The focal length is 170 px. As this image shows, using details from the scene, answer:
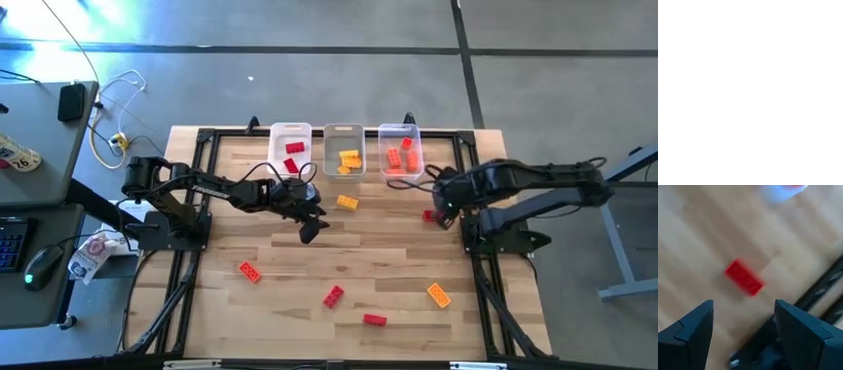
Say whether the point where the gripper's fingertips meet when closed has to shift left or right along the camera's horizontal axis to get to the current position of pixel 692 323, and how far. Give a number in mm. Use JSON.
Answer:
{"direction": "left", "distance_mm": 22}

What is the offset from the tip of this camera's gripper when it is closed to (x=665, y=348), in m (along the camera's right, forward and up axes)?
(-0.018, -0.070, 0.001)

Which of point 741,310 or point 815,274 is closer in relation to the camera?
point 741,310

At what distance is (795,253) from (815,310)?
4.30 inches

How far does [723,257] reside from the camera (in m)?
0.285

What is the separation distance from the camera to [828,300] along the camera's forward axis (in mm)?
322

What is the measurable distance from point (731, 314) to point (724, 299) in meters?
0.030

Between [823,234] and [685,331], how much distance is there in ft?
1.044

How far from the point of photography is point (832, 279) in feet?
1.013

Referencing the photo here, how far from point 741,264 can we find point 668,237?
131 mm

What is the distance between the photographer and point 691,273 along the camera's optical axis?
0.275 meters

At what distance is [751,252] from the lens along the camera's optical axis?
0.294m

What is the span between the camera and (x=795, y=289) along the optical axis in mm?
315

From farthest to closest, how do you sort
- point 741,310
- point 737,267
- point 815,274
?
point 815,274 → point 741,310 → point 737,267

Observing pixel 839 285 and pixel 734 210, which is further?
pixel 839 285

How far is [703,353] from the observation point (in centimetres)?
7.9

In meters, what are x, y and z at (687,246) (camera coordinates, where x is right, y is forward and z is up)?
(-0.107, 0.271, 0.053)

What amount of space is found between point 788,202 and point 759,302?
184mm

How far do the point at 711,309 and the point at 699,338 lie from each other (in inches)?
0.92

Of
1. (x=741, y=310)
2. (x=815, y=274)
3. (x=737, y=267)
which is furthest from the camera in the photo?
(x=815, y=274)

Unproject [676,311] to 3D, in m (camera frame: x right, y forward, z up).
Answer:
(-0.127, 0.272, -0.058)

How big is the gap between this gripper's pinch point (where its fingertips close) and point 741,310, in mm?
191

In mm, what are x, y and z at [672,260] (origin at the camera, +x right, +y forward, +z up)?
(-132, 266, 28)

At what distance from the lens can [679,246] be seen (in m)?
0.268

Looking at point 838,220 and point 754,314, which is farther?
point 838,220

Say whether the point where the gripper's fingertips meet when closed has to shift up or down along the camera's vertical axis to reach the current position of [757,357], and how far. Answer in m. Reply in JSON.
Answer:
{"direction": "down", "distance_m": 0.110}

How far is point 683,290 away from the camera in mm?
273
